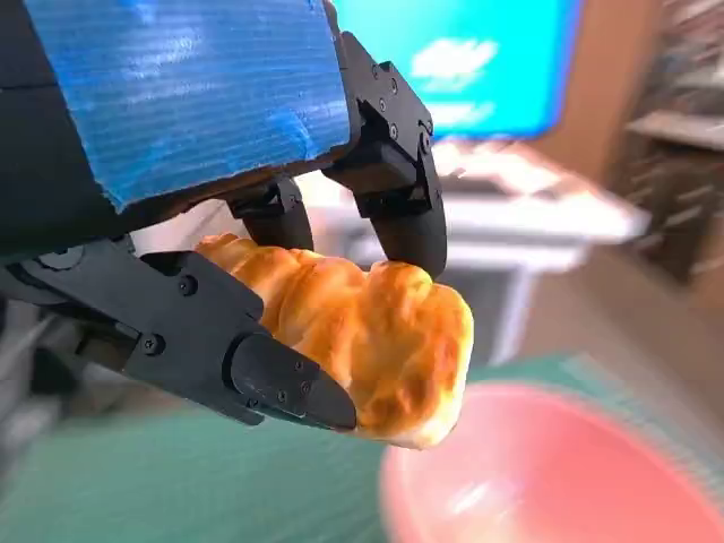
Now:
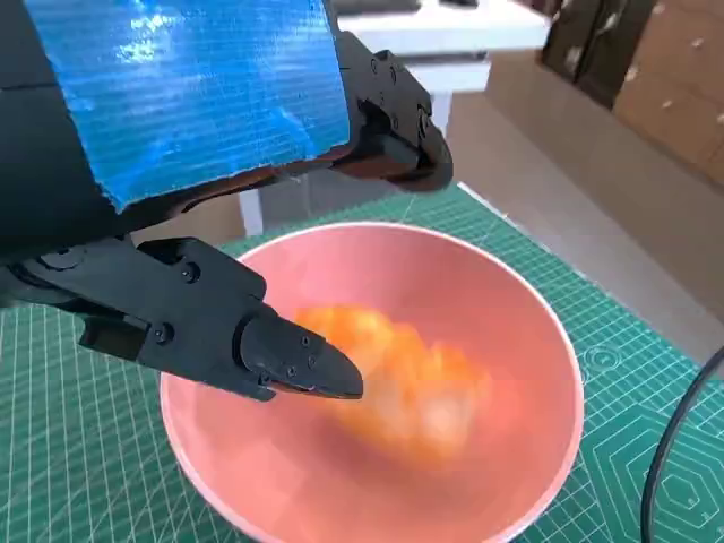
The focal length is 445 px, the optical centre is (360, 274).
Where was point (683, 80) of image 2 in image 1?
out of view
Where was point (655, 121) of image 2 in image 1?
out of view
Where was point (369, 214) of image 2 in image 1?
[481, 374]
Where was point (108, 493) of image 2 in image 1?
out of view
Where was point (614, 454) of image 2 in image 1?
out of view
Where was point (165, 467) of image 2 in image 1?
out of view
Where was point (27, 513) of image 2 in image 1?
out of view
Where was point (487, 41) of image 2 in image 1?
[572, 229]
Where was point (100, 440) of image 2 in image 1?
out of view
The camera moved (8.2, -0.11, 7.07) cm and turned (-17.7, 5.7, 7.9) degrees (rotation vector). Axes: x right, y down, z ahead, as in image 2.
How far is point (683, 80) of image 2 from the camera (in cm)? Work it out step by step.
Match in image 1: out of view, so can't triangulate
Depth by eye ≈ 203.7 cm
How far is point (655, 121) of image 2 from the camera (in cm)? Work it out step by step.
Match in image 1: out of view, so can't triangulate
Depth by eye ≈ 219.9 cm
